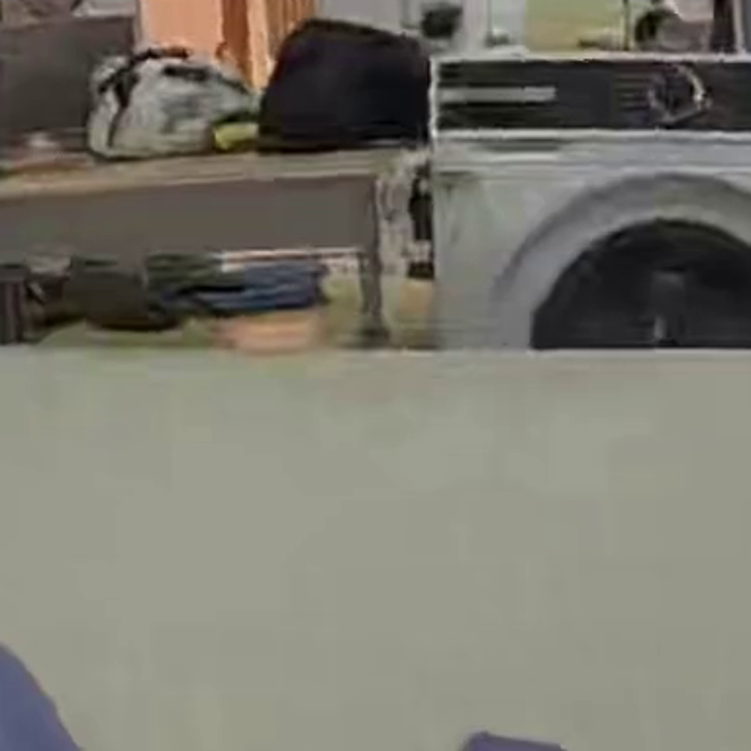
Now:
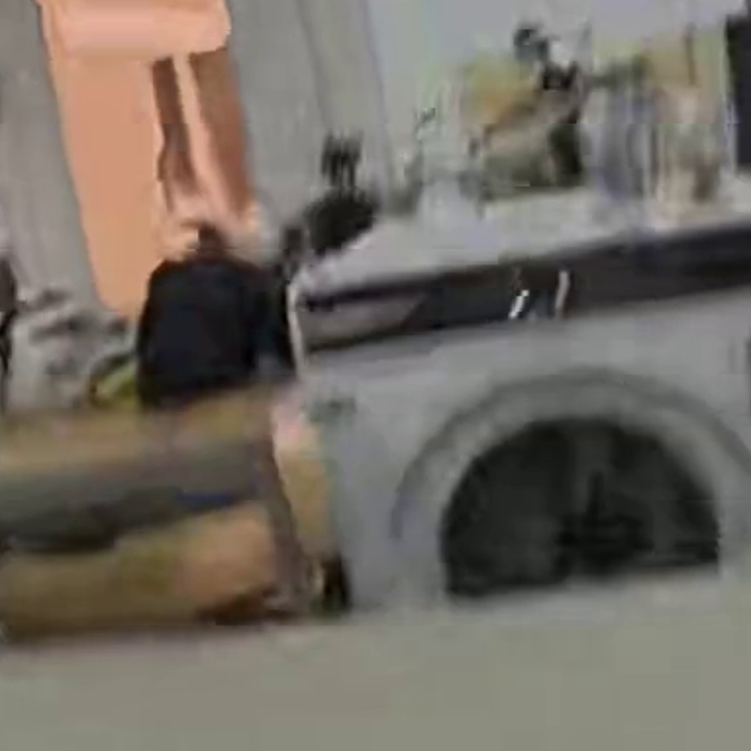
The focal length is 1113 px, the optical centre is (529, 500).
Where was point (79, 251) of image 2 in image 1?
hidden
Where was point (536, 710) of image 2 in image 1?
[662, 419]
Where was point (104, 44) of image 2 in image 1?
out of view
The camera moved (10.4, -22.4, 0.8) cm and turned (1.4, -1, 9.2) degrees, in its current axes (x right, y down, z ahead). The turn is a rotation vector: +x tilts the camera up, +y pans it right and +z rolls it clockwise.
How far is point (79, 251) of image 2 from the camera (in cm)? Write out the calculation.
Match in image 1: hidden, so can't triangulate
Estimated depth ≈ 616.2 cm
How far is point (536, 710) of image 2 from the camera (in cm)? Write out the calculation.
Match in image 1: (662, 419)
Lens distortion: small
Without the rotation = (662, 419) rotated by (-1.4, 1, -9.2) degrees = (669, 424)
Shift in y = 424 - 710 = -286 px
Pixels from centre = 424 - 500 = -76 px
Depth = (focal length × move down - pixels from centre × move ahead) / shift = (1113 × (-22.4) - (-76) × 0.8) / (-286) = (-24931.2 - (-60.8)) / (-286) = -24870.4 / (-286) = 87.0 cm
